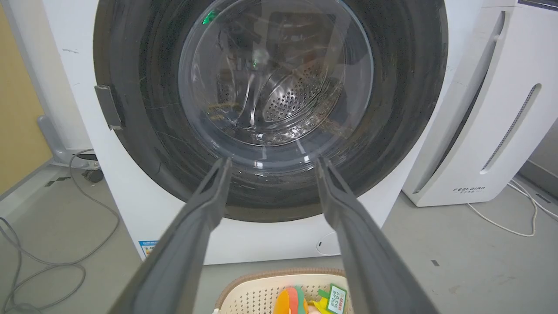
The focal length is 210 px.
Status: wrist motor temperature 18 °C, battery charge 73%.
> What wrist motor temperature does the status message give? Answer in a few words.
18 °C
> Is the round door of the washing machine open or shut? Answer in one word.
Shut
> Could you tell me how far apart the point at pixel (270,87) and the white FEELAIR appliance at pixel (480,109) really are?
The actual distance between the point at pixel (270,87) and the white FEELAIR appliance at pixel (480,109) is close to 0.622 meters.
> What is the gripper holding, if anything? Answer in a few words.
Nothing, it is empty
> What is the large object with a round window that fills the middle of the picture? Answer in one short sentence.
It is a white front-loading washing machine.
